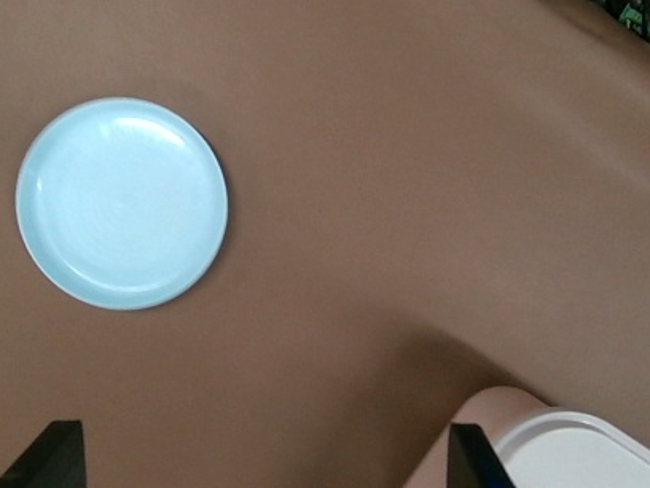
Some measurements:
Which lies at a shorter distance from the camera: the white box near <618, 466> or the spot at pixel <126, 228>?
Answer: The white box near <618, 466> is nearer the lens.
